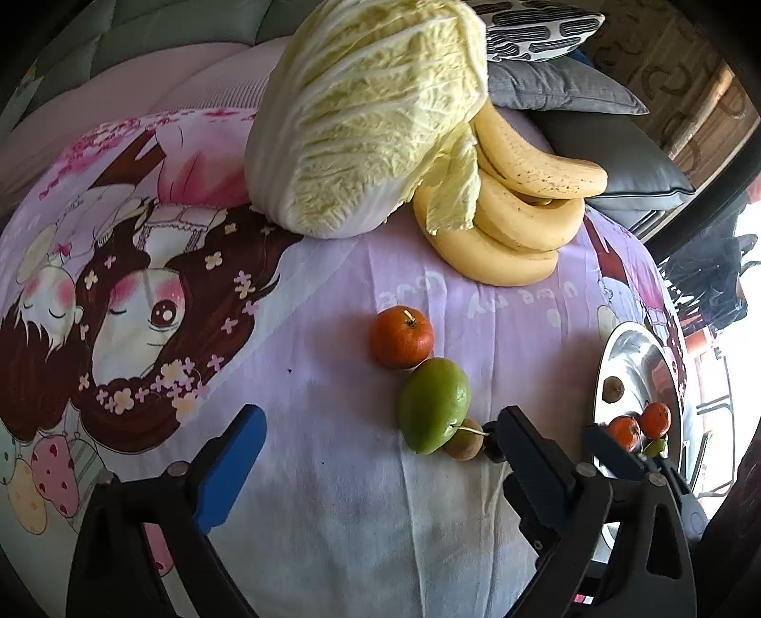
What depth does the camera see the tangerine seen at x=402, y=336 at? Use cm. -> 15.8 cm
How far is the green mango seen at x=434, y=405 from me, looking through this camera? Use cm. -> 14.4 cm
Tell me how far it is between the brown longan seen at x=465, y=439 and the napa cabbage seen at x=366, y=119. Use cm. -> 16.8 cm
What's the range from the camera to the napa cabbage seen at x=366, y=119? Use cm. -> 9.7 cm
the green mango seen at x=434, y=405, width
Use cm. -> 3.9 cm
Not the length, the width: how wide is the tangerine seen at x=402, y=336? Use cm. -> 3.8 cm
